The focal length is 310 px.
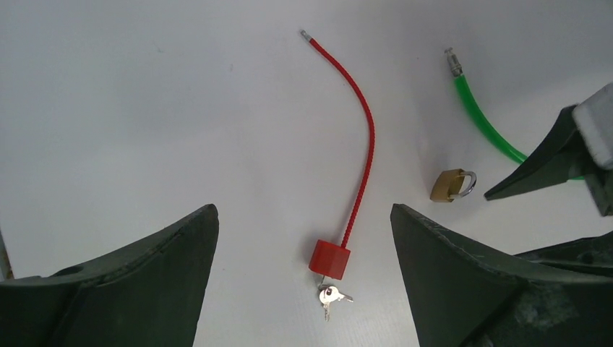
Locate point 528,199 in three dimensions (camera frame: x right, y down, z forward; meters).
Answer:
(0.258, 0.030, 0.360)

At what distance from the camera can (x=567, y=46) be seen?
0.38 m

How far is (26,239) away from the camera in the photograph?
0.914 feet

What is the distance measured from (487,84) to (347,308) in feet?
0.99

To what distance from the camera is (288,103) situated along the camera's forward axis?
12.79 inches

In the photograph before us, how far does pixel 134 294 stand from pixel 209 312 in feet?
0.81

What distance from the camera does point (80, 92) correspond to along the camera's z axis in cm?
29.5

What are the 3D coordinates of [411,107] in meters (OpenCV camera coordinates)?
(0.116, -0.075, 0.346)

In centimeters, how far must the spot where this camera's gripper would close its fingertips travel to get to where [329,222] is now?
17.7

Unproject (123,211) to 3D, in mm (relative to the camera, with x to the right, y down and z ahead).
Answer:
(-175, 35, 293)

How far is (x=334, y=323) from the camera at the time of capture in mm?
315

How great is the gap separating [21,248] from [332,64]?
0.34 m

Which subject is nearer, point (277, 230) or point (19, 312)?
point (19, 312)

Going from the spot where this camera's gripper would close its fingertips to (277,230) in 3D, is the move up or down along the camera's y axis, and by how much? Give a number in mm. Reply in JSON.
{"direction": "down", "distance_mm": 39}

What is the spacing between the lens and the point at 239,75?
31.9 centimetres

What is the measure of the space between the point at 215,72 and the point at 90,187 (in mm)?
162

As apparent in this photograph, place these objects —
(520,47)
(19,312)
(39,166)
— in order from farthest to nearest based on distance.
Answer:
(520,47), (39,166), (19,312)

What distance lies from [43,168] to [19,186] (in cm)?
2.5

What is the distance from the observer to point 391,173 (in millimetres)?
337

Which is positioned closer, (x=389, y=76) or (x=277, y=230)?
(x=277, y=230)

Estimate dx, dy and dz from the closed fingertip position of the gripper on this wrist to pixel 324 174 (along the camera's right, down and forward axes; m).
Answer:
(0.018, -0.018, 0.176)

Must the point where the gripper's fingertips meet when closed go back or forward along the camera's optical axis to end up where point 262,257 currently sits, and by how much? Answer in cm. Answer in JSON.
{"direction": "forward", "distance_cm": 16.0}

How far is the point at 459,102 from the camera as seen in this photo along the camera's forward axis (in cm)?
35.5

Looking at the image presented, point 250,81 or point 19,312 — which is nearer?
point 19,312

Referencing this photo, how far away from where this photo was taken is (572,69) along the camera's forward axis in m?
0.38

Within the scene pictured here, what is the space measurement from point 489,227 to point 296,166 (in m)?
0.23

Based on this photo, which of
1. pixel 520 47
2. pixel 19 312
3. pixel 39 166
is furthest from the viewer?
pixel 520 47
